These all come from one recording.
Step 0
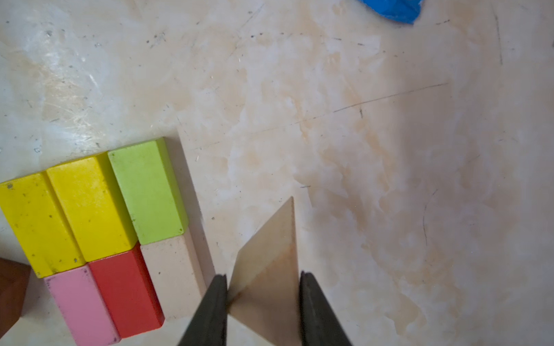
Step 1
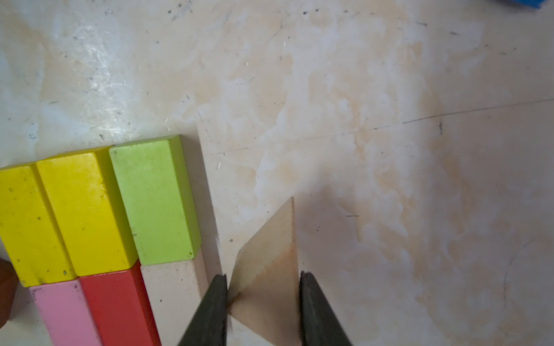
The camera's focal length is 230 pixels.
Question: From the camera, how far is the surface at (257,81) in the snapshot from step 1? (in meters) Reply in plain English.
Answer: It's about 0.114 m away.

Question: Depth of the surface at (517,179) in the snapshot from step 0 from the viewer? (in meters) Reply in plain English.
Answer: Depth: 0.212 m.

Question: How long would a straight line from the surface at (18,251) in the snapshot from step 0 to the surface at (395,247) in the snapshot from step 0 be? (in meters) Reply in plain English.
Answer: approx 0.281 m

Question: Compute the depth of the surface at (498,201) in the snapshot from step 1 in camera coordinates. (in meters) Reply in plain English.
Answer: About 0.145 m.

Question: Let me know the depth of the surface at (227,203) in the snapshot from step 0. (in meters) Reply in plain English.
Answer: Somewhere near 0.168 m.

